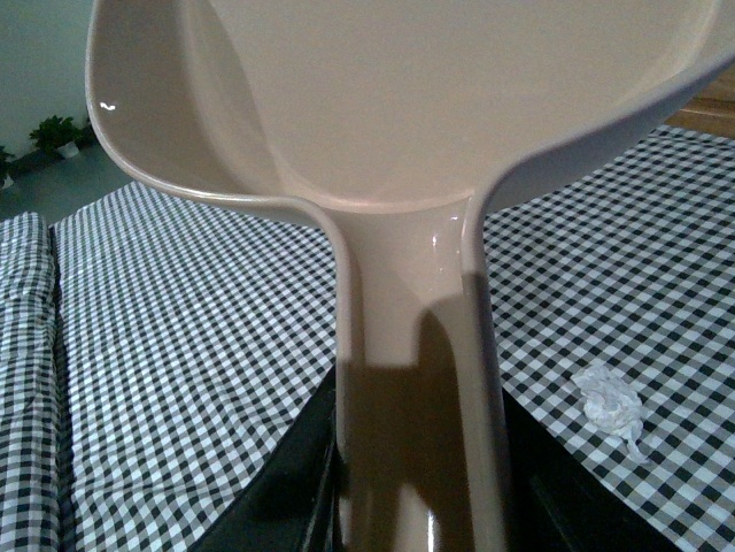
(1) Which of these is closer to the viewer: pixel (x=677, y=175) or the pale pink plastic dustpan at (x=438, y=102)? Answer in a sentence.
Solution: Measured from the camera, the closer of pixel (x=677, y=175) and the pale pink plastic dustpan at (x=438, y=102) is the pale pink plastic dustpan at (x=438, y=102).
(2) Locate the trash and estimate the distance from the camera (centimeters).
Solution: (x=612, y=401), 41 cm
